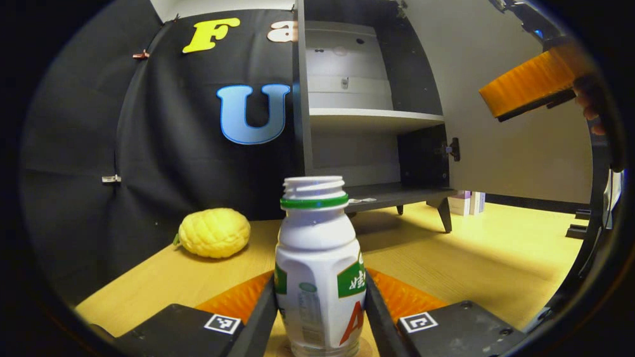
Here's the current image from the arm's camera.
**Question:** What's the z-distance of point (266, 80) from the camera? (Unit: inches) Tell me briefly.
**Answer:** Point (266, 80) sits 17.8 in from the camera.

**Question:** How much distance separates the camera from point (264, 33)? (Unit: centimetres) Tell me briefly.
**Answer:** The depth of point (264, 33) is 43.6 cm.

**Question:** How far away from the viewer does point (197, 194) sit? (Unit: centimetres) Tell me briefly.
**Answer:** Seen from the camera, point (197, 194) lies at a depth of 46.2 cm.

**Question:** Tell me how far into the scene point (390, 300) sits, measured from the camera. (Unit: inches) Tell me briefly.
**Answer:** In this image, the depth of point (390, 300) is roughly 3.4 in.

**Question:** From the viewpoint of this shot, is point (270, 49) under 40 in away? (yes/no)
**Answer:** Yes.

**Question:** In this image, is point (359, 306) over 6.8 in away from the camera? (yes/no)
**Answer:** No.

